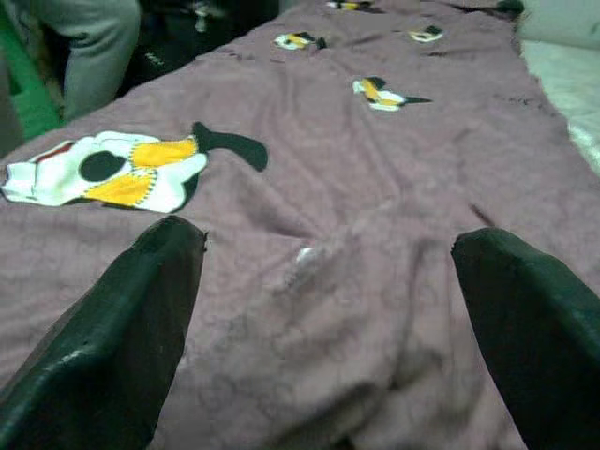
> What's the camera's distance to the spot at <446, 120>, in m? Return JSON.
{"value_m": 0.550}
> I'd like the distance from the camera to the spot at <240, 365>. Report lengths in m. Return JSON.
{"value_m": 0.159}
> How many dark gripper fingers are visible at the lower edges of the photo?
Two gripper fingers.
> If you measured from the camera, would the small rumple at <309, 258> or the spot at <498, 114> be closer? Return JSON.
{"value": "small rumple at <309, 258>"}
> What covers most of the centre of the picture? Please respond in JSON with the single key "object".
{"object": "wrinkled fabric with cartoon designs"}
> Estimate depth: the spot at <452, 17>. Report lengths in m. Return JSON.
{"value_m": 1.087}
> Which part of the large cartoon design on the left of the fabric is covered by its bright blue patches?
The patches are yellow, not blue.
